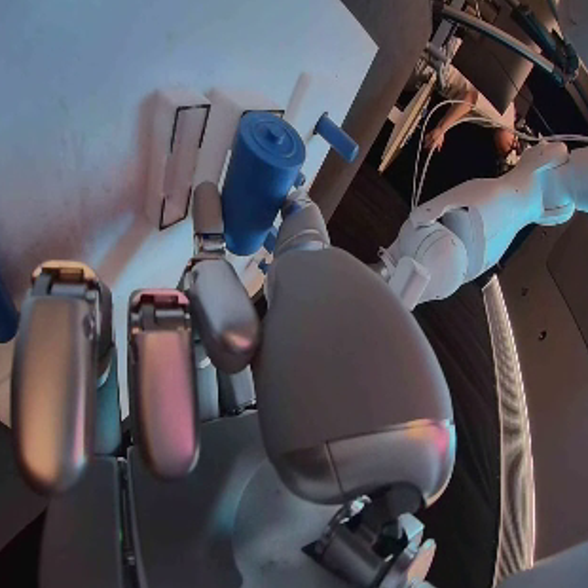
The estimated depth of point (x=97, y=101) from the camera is 2.4 in.
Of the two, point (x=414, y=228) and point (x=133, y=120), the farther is point (x=414, y=228).
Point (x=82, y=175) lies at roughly 2.8 in from the camera.
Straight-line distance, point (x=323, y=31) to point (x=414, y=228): 10.0 in.
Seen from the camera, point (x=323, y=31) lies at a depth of 5.6 in.
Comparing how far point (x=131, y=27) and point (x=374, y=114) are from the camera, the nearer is point (x=131, y=27).
